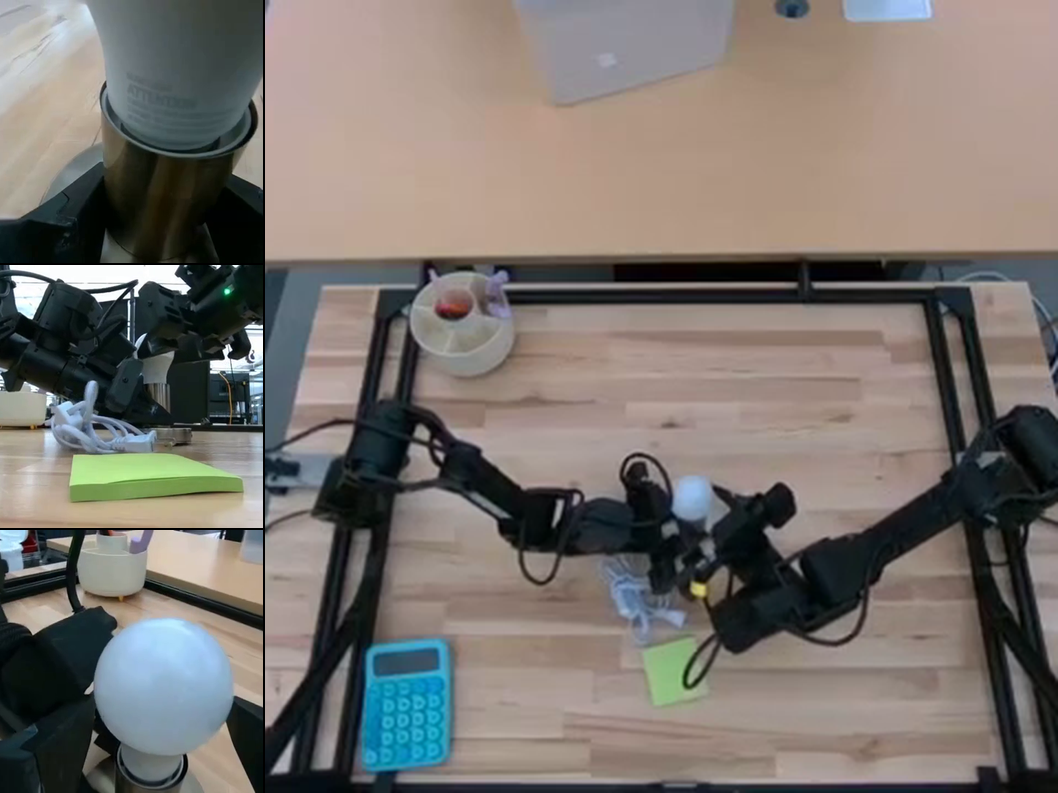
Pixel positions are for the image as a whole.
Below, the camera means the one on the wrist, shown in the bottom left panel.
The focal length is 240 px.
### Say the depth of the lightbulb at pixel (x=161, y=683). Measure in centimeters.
I'd say 8.4 cm.

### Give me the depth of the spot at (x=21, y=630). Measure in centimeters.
12.4 cm.

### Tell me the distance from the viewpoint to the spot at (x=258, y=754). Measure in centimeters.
Roughly 7.9 cm from the viewpoint.

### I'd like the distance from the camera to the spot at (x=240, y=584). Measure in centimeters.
Depth: 58.4 cm.

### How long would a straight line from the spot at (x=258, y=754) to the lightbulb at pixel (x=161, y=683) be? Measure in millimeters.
Looks like 42 mm.

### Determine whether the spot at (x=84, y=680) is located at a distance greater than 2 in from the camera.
yes

